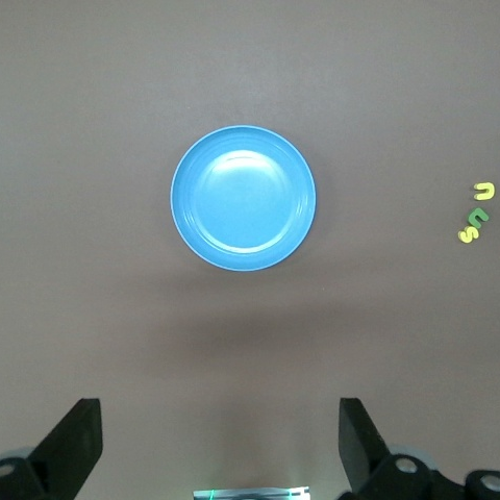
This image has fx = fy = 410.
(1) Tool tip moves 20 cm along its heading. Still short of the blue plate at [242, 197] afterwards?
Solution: yep
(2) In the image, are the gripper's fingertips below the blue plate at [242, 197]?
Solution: yep
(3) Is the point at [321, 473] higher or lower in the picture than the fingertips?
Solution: lower
